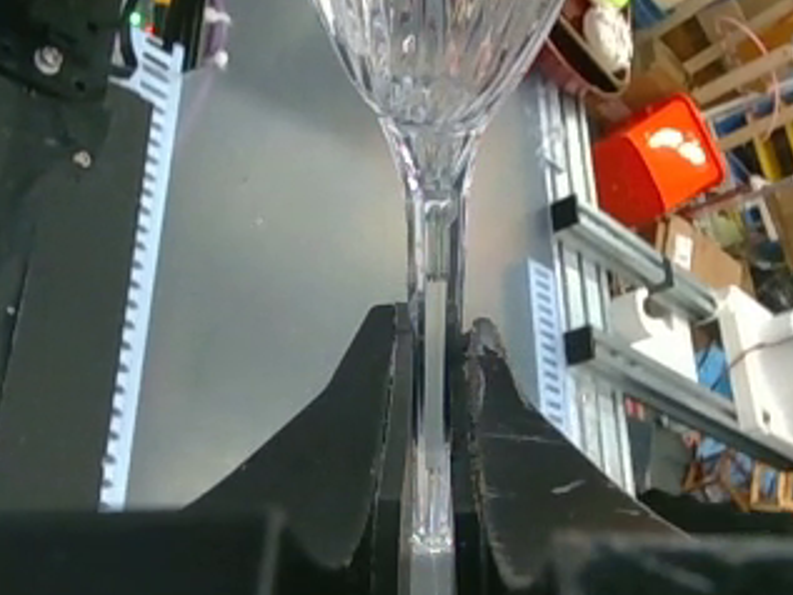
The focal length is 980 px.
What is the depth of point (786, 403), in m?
0.951
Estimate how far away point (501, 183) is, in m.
0.801
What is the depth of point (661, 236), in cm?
267.5
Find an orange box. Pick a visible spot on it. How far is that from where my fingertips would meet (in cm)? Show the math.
Where the fingertips would meet: pixel (429, 340), depth ≈ 14.9 cm
Orange box: pixel (656, 161), depth ≈ 267.7 cm
Forward = object depth - fingertip depth = 267.7 - 14.9 = 252.8 cm
Right of the fingertips ≈ 63.8 cm
Down from the fingertips ≈ -16.4 cm
Straight-line distance = √(forward² + right² + down²) = √(252.8² + 63.8² + (-16.4)²) = 261.2 cm
